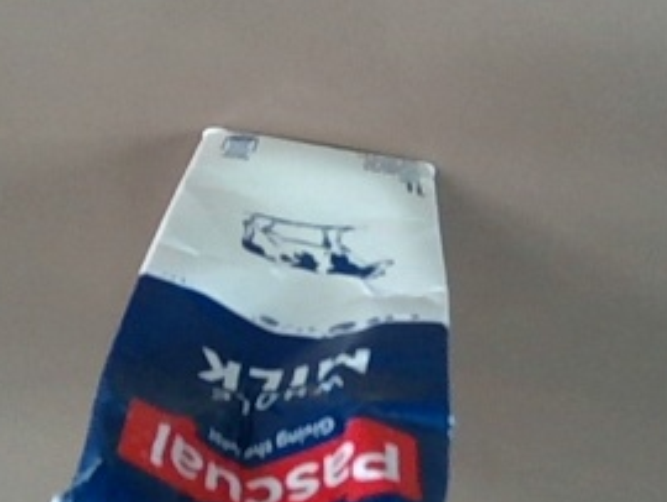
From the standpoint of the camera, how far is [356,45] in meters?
0.290

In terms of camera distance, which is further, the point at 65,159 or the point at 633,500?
the point at 633,500

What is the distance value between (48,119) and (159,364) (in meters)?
0.154

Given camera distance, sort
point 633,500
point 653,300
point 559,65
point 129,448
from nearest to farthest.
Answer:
1. point 129,448
2. point 559,65
3. point 653,300
4. point 633,500

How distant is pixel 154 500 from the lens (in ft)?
0.460

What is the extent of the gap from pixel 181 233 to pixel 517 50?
0.402 feet

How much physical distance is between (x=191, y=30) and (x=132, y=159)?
0.046 meters

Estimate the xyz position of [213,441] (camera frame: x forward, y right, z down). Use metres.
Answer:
(0.164, -0.021, 0.033)

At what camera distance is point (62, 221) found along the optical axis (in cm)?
31.7

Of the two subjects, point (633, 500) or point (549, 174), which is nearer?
point (549, 174)

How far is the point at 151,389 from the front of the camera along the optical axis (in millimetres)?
165

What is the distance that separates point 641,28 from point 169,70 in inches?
5.60

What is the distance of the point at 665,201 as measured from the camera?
0.306 metres

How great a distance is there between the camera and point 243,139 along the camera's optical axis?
29.0 cm

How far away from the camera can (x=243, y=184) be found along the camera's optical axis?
0.265 meters

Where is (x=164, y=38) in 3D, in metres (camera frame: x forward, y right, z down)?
(0.291, -0.052, -0.065)

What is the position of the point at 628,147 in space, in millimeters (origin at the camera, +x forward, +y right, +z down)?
(299, 91, -32)

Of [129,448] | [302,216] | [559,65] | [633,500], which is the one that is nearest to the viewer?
[129,448]

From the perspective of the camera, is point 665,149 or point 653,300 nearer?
point 665,149

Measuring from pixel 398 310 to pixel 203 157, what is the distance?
0.306ft

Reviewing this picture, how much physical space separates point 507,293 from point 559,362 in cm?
3.3

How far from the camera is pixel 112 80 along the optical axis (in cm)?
29.7

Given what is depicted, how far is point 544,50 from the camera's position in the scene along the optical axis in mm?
289
